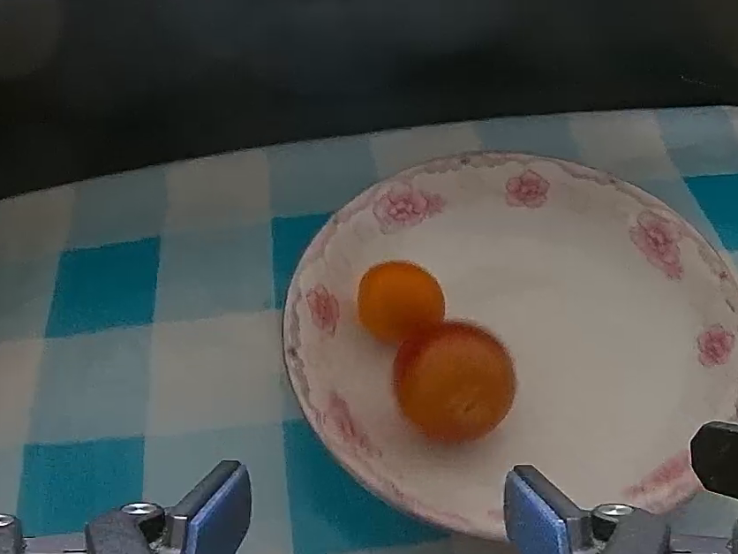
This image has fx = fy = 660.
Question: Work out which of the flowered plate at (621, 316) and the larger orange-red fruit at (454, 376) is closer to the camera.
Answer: the larger orange-red fruit

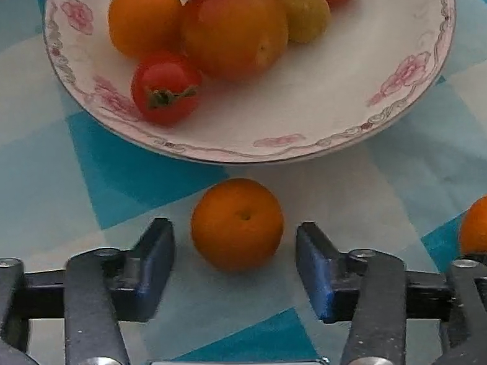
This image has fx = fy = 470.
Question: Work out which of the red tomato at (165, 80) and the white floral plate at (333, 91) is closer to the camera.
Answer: the red tomato

